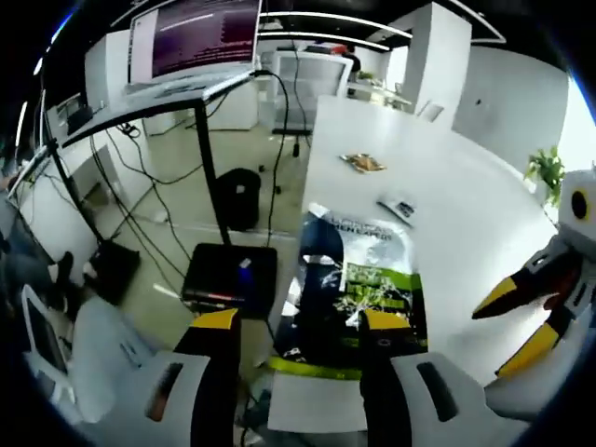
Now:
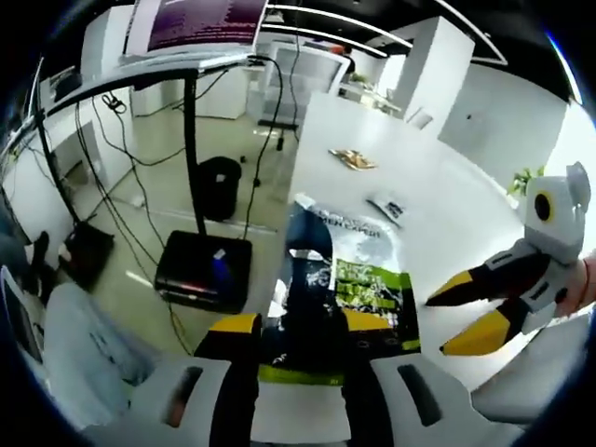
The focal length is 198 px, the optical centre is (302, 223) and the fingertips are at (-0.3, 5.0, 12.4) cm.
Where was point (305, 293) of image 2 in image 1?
[317, 295]
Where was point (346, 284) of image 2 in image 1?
[356, 285]
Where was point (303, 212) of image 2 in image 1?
[316, 221]
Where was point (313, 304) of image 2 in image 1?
[324, 304]
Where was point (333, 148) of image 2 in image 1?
[344, 153]
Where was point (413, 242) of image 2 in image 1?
[425, 242]
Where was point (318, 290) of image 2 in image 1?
[329, 291]
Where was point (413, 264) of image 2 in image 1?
[427, 266]
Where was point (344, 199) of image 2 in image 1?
[355, 204]
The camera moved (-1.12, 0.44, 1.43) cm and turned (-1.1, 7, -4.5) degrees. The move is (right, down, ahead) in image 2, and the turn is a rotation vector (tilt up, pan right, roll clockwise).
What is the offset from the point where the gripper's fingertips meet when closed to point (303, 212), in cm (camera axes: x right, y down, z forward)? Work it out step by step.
Same point in image 1: (316, 221)
Lens distortion: small
Corrected for the turn = (316, 221) rotated by (1.1, -7, 4.5) degrees = (292, 217)
Parallax in x = 292 - 303 = -11 px
Pixels from centre = 292 - 302 = -10 px
Depth = (focal length * move right - pixels from centre * move ahead) / parallax = (198 * (-1.12) - (-10) * 1.43) / (-11) = (-221.76 - (-14.3)) / (-11) = -207.46 / (-11) = 18.9 cm
Right of the camera = (x - centre x) * depth / focal length = (303 - 302) * 18.9 / 198 = 0.1 cm
Down from the camera = (y - centre y) * depth / focal length = (212 - 223) * 18.9 / 198 = -1.0 cm
From the fingertips = (right, down, depth) - fingertips = (0.1, -1.0, 18.9) - (-0.3, 5.0, 12.4) = (0.4, -6.0, 6.5) cm
Between the fingers? no
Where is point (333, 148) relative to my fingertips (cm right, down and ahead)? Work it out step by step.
Same point in image 1: (344, 153)
Lens distortion: small
Corrected for the turn = (344, 153) rotated by (1.1, -7, 4.5) degrees = (325, 153)
Parallax in x = 325 - 333 = -8 px, too small to triangulate
Depth ≈ 31.8 cm
Right of the camera ≈ 5.4 cm
Down from the camera ≈ -12.8 cm
From the fingertips = (right, down, depth) - fingertips = (5.4, -12.8, 31.8) - (-0.3, 5.0, 12.4) = (5.7, -17.8, 19.4) cm
Between the fingers? no
